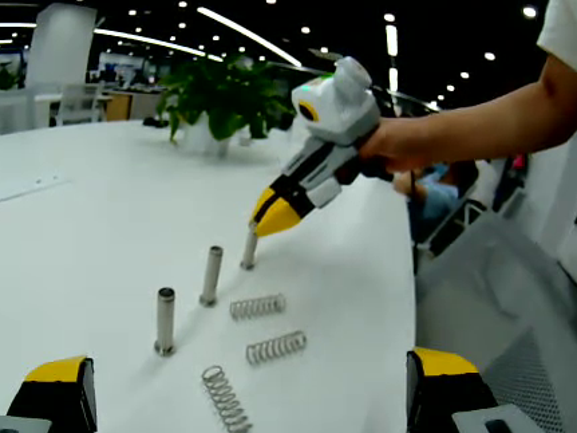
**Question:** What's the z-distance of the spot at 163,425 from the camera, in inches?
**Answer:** The camera is 5.1 inches from the spot at 163,425.

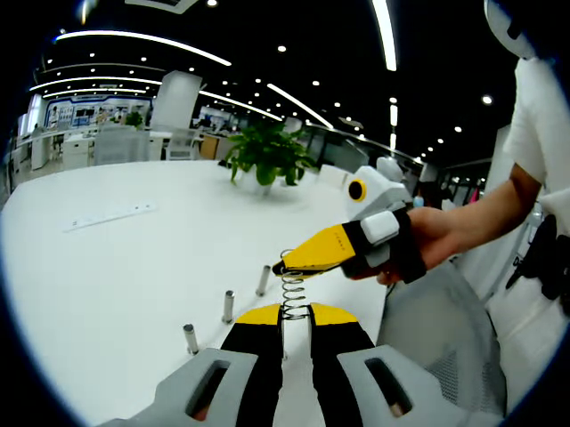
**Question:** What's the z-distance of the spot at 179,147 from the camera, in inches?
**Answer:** The camera is 98.8 inches from the spot at 179,147.

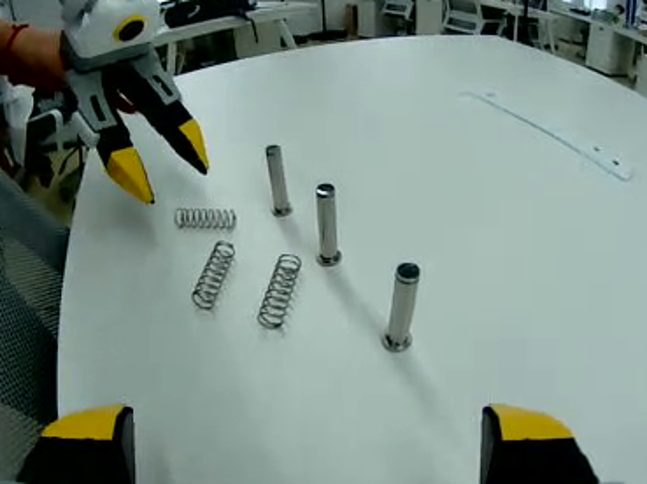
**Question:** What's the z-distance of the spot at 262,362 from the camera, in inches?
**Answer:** The camera is 8.0 inches from the spot at 262,362.

